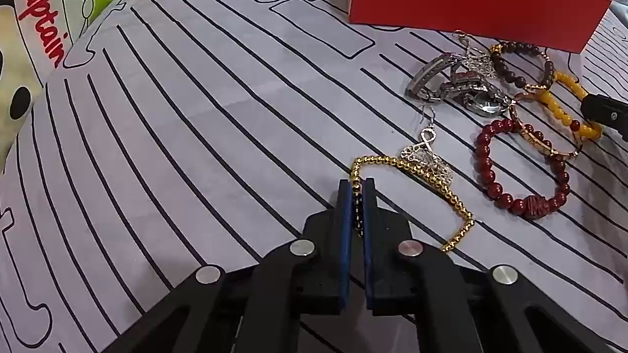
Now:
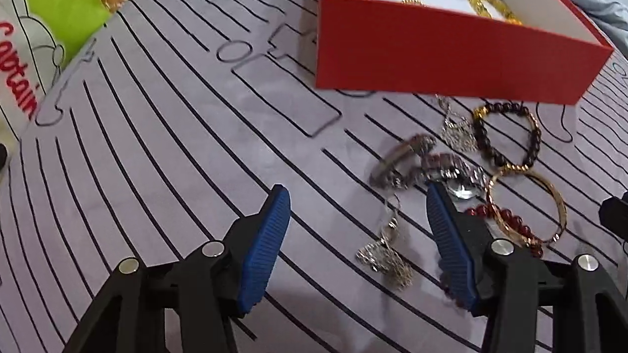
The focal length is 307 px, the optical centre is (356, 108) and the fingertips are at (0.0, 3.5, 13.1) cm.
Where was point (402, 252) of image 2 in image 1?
[441, 155]
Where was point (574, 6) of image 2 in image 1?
out of view
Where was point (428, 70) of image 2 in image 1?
[451, 8]
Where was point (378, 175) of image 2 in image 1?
[413, 88]
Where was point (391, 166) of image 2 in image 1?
[424, 80]
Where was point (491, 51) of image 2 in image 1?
out of view
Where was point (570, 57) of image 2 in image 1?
[572, 5]
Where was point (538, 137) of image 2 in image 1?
[551, 67]
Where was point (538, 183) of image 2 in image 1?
[552, 110]
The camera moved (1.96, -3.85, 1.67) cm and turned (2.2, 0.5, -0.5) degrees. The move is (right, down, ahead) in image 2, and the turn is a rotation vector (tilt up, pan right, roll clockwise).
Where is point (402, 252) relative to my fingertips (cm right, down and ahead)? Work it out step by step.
Same point in image 1: (441, 155)
Lens distortion: too large to triangulate
Depth ≈ 13.2 cm
Right of the camera ≈ 2.2 cm
Down from the camera ≈ 6.8 cm
Offset = (right, down, depth) - fingertips = (2.2, 6.8, 13.2) - (0.0, 3.5, 13.1) = (2.2, 3.3, 0.1) cm
Between the fingers? no
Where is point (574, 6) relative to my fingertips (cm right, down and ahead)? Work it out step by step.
Same point in image 1: out of view, so can't triangulate
Depth ≈ 22.0 cm
Right of the camera ≈ 20.2 cm
Down from the camera ≈ -9.5 cm
Offset = (right, down, depth) - fingertips = (20.2, -9.5, 22.0) - (0.0, 3.5, 13.1) = (20.2, -13.0, 8.9) cm
Between the fingers? no
